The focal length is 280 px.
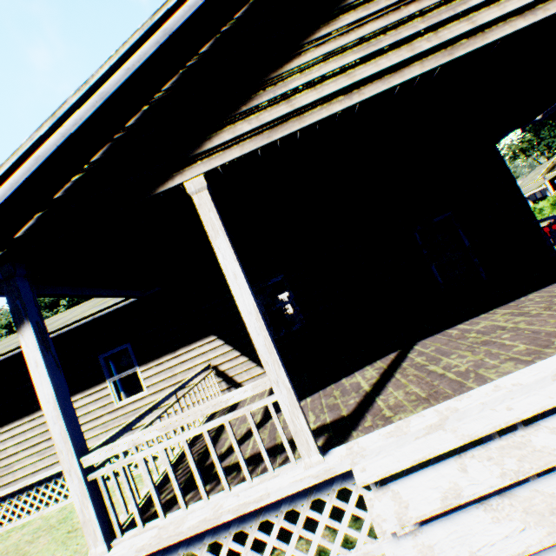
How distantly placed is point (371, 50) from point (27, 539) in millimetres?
12166

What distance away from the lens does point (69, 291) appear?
15.5 ft

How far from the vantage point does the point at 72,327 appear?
711 centimetres

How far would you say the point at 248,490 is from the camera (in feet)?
9.77

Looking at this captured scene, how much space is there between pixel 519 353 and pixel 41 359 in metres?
5.78

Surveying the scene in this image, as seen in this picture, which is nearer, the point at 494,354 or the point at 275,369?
the point at 275,369

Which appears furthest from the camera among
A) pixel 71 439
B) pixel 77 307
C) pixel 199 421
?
pixel 77 307

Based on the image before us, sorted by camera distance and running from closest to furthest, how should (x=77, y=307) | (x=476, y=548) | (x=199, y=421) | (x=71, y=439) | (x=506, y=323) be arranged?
(x=476, y=548) < (x=71, y=439) < (x=506, y=323) < (x=199, y=421) < (x=77, y=307)

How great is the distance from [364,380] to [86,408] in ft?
26.7

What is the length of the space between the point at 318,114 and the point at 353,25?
3.79 feet

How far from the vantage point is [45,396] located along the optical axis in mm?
3158

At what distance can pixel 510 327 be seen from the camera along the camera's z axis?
4375 mm

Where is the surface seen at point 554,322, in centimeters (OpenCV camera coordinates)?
(387, 63, 389)

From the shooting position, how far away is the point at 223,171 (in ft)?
11.0

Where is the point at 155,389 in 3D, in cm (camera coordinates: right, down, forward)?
(-355, 325, 809)

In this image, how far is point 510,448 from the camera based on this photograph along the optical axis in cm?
245

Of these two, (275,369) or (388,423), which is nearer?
(275,369)

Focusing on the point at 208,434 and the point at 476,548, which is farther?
the point at 208,434

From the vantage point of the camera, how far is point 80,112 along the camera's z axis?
111 inches

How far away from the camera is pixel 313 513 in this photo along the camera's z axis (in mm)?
2969

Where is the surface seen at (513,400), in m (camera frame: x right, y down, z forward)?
(2.31, 1.20, 2.73)

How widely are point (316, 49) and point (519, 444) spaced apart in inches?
179

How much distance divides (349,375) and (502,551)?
3420 mm
